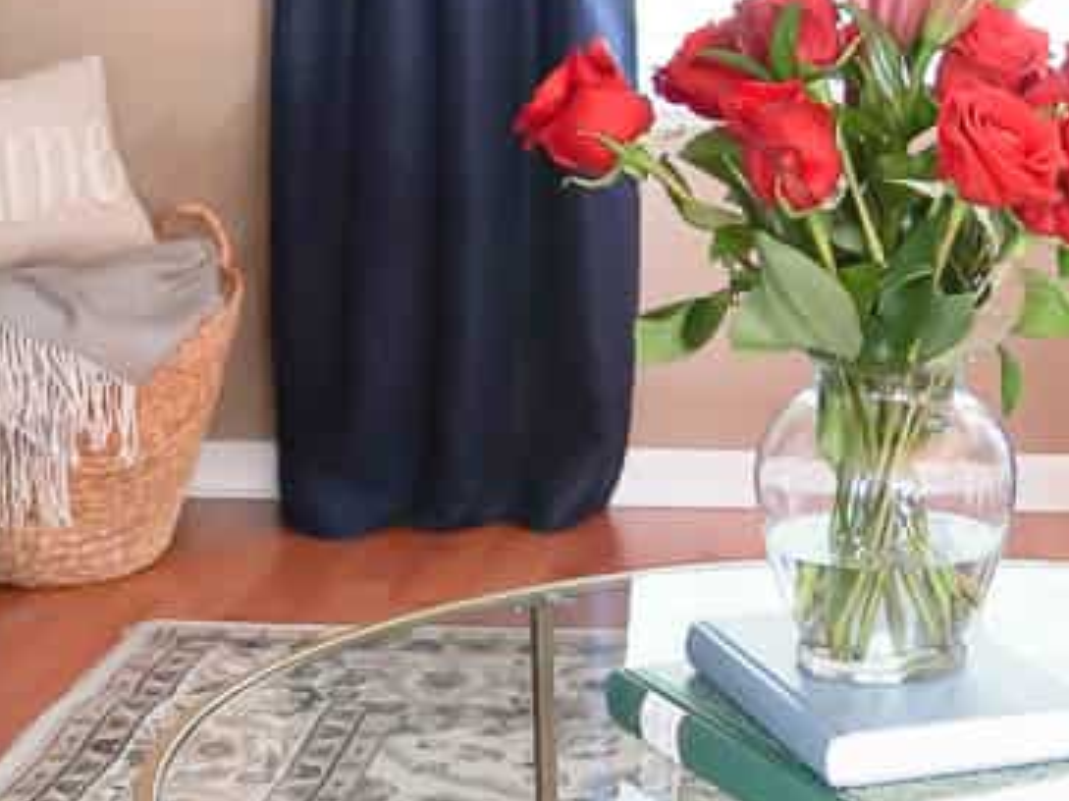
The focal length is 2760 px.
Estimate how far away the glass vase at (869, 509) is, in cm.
186.8
